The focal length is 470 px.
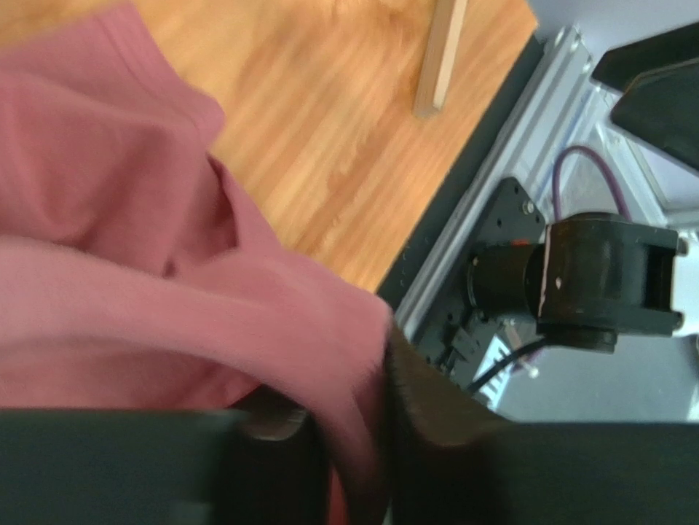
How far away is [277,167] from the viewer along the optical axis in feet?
1.00

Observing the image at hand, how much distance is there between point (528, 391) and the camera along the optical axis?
0.44m

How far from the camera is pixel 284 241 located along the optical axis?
30.7 cm

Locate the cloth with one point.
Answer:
[55,251]

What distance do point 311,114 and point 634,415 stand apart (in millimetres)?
520

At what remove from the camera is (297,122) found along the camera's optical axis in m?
0.32

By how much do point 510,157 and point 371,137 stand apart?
6.39 inches

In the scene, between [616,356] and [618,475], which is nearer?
[618,475]

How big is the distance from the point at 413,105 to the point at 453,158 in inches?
2.27

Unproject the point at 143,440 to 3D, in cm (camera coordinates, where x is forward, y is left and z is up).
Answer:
(3.3, 1.4, -1.2)

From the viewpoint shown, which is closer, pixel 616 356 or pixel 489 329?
pixel 489 329

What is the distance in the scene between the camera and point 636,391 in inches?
22.01

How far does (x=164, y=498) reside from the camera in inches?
1.20

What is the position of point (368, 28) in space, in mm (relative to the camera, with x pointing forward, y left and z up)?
(348, -14, 172)

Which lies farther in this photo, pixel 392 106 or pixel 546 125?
pixel 546 125

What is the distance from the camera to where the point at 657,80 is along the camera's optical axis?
0.337ft

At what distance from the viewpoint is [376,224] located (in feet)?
1.15

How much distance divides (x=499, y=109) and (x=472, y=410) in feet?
1.40
